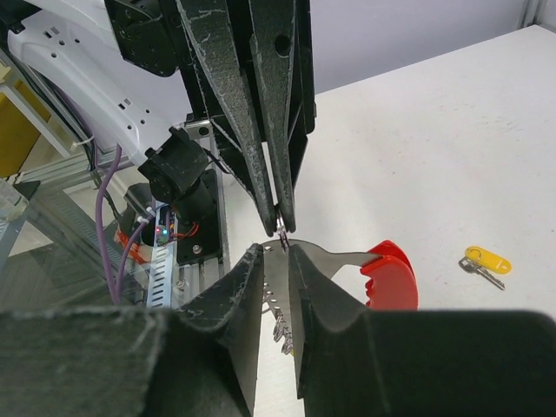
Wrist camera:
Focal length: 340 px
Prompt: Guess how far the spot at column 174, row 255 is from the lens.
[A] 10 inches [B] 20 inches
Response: B

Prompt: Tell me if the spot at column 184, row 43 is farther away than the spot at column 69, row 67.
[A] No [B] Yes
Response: A

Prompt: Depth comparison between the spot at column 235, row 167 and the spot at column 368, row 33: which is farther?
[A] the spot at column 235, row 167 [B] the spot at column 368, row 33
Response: B

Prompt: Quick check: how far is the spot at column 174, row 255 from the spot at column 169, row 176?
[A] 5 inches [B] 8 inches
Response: A

